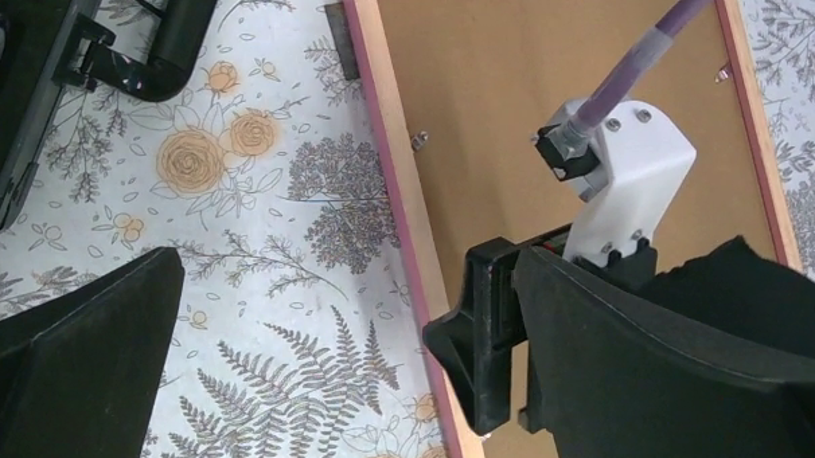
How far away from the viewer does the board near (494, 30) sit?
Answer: about 0.415 m
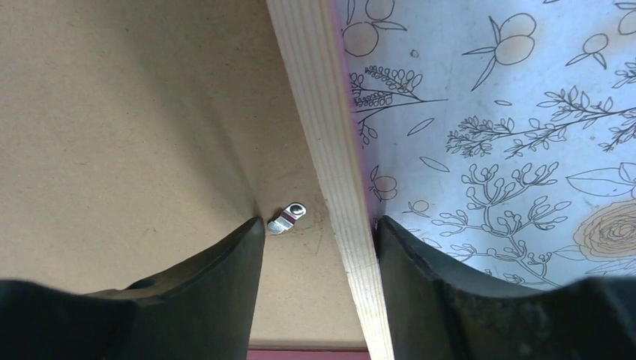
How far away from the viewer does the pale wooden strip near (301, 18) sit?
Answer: about 0.091 m
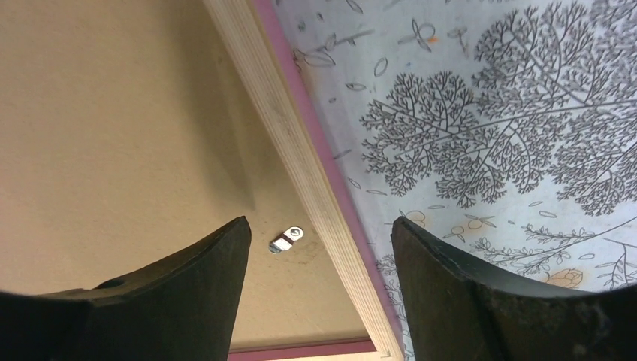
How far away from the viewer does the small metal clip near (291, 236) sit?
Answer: about 0.175 m
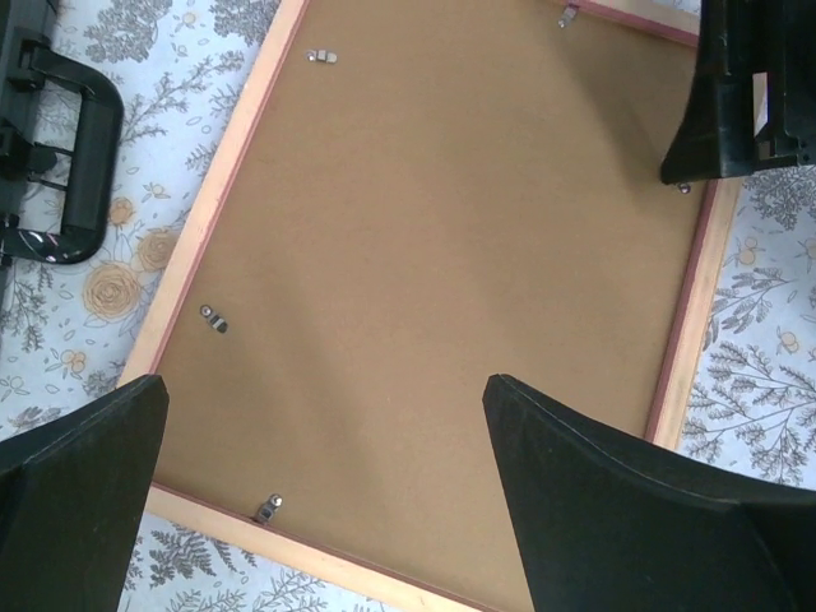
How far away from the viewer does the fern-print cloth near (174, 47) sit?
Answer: about 0.400 m
